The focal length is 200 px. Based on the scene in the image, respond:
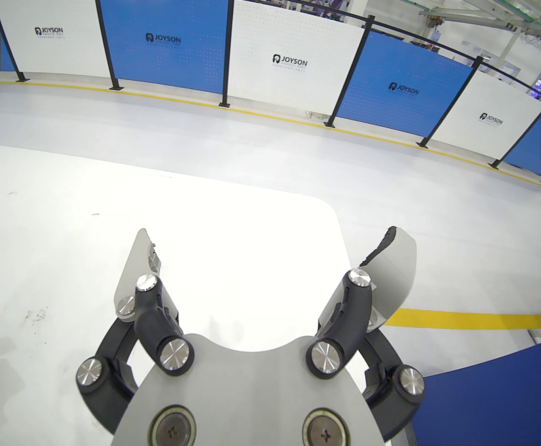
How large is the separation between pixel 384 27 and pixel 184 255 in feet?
9.791

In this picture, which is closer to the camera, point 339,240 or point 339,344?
point 339,344

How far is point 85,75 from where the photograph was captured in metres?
2.415

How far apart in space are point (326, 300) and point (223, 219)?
21.2 cm

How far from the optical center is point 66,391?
0.626 feet

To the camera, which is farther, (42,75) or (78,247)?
(42,75)

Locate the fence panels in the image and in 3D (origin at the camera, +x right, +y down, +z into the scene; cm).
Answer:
[287,64], at (35.4, -172.5, 212.4)

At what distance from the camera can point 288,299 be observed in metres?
0.284

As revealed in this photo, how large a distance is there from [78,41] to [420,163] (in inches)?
165.57

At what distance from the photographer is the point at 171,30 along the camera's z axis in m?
2.011

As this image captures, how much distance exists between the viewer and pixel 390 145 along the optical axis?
2.446m

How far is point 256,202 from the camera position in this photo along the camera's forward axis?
0.412 meters

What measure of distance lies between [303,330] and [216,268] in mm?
145

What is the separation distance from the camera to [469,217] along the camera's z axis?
1687 millimetres

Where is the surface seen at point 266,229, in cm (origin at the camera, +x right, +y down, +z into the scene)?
(1.9, 1.6, 36.5)

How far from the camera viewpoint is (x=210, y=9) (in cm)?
185.8

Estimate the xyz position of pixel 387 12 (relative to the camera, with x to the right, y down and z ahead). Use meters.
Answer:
(1.698, -2.654, 2.233)
